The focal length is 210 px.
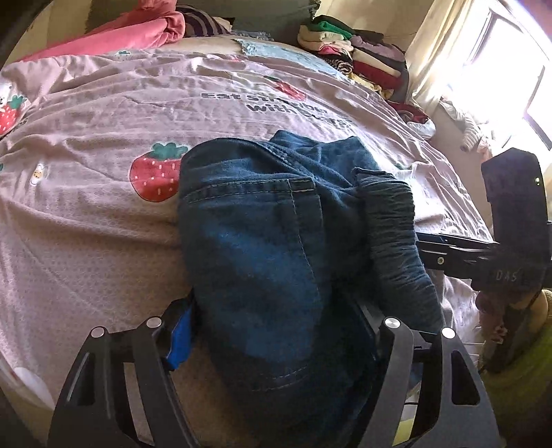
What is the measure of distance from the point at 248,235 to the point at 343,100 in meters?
0.427

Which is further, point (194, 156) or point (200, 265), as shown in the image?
point (194, 156)

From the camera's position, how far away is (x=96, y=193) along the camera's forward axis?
4.36 inches

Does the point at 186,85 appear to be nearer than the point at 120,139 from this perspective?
No

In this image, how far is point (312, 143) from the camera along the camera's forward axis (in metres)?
0.195

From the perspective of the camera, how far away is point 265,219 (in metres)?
0.097

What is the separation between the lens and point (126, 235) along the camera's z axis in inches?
4.14

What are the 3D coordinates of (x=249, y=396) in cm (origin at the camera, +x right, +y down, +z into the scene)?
(-1.1, 7.5, 7.2)

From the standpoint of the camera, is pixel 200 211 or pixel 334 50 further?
pixel 334 50

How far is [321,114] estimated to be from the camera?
302 millimetres

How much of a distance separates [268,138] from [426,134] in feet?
5.173

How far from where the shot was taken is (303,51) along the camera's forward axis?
3.621 feet

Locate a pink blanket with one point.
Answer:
[131,34]

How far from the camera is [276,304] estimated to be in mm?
84

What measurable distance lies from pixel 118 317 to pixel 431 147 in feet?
2.079

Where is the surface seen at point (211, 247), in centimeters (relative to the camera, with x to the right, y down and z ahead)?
(-2.7, 0.9, 9.0)

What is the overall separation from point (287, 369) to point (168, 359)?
4.7cm

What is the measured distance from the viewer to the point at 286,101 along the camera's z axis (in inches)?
11.19
